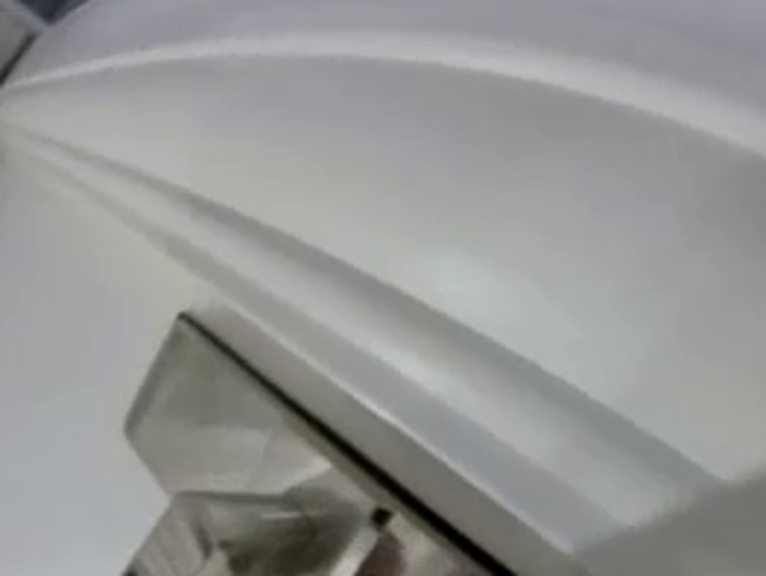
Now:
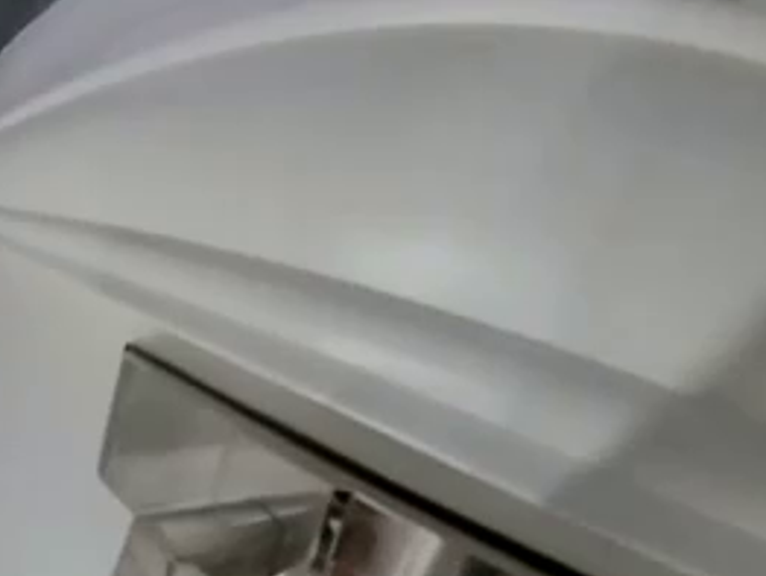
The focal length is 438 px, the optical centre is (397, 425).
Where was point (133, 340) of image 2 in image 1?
[188, 309]
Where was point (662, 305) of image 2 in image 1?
[722, 400]
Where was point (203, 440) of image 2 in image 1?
[243, 424]
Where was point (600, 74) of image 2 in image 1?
[712, 175]
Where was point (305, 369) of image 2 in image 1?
[370, 382]
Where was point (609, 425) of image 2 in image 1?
[653, 498]
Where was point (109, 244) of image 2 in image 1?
[187, 211]
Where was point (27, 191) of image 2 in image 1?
[107, 137]
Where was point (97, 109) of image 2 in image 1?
[200, 76]
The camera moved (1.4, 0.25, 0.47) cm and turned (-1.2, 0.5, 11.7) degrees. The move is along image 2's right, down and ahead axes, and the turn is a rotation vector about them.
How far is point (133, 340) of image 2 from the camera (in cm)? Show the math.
Match in image 1: (188, 309)
Lens distortion: too large to triangulate
Depth ≈ 20.2 cm
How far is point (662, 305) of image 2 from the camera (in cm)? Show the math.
Match in image 1: (722, 400)
Lens distortion: too large to triangulate
Depth ≈ 7.4 cm
